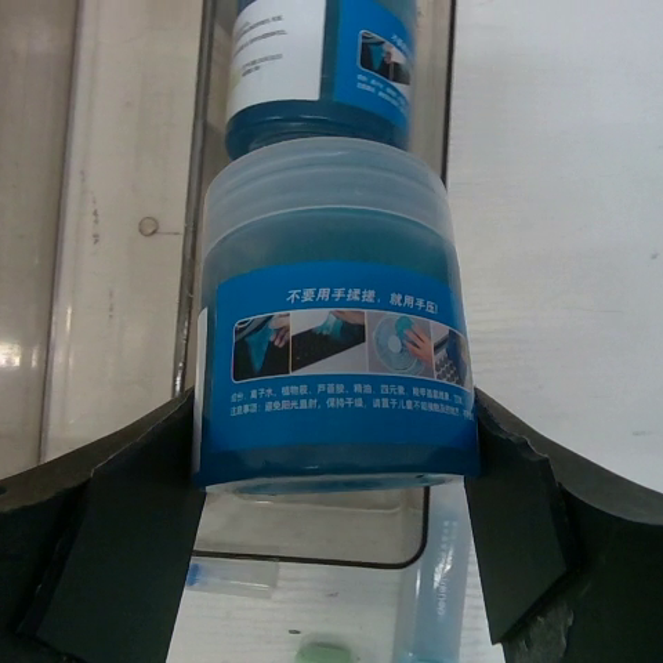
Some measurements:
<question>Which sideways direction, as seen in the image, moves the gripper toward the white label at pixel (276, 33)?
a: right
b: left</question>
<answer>b</answer>
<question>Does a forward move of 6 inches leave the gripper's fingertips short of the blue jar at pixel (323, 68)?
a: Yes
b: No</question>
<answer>b</answer>
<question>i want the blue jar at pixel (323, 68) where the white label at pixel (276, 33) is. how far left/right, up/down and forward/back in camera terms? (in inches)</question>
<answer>Left by 0.6 inches, up by 0.5 inches, forward by 0.2 inches.</answer>
